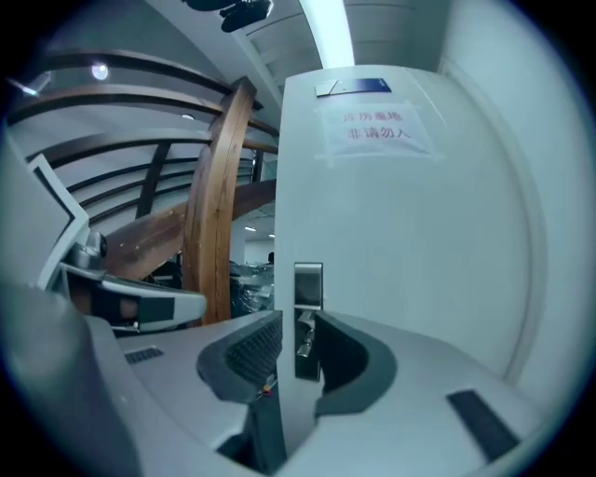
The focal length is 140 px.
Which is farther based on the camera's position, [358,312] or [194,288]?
[194,288]

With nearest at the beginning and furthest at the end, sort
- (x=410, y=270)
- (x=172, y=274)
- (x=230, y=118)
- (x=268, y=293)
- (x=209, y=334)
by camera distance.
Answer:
(x=209, y=334) → (x=410, y=270) → (x=230, y=118) → (x=172, y=274) → (x=268, y=293)

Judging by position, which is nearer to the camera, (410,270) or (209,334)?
(209,334)

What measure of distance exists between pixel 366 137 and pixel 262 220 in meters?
3.589

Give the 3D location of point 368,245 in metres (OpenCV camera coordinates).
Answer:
(0.154, 0.012, 0.295)

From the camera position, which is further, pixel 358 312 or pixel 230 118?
pixel 230 118

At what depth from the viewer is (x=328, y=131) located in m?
0.353

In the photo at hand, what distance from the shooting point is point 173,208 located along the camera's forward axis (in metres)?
0.454

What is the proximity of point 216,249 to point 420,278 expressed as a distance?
0.652 m

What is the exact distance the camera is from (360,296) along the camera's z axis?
286 mm

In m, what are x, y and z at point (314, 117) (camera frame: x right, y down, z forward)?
(0.049, -0.400, 0.373)

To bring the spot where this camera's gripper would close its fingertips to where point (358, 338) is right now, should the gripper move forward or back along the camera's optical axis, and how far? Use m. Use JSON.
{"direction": "back", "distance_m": 0.046}

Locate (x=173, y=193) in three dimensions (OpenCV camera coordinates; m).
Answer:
(-1.584, -0.593, 1.378)

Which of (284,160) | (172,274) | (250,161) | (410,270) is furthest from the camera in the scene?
(250,161)

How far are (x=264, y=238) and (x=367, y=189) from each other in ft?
11.654

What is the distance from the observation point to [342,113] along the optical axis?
0.346m

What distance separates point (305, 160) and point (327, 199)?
0.450 feet

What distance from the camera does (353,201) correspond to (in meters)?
0.315

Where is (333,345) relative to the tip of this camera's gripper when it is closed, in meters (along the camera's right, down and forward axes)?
(0.029, 0.014, -0.030)

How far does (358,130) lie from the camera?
1.066 feet

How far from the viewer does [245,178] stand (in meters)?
2.806

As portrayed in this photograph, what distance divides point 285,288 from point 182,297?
0.266 metres

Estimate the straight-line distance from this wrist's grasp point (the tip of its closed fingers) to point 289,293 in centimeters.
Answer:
24.6

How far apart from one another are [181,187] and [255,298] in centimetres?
174.8

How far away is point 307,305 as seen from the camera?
31.4 centimetres

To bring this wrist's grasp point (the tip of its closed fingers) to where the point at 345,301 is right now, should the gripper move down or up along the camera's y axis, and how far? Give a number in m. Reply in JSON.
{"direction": "down", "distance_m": 0.085}

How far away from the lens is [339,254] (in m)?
0.312
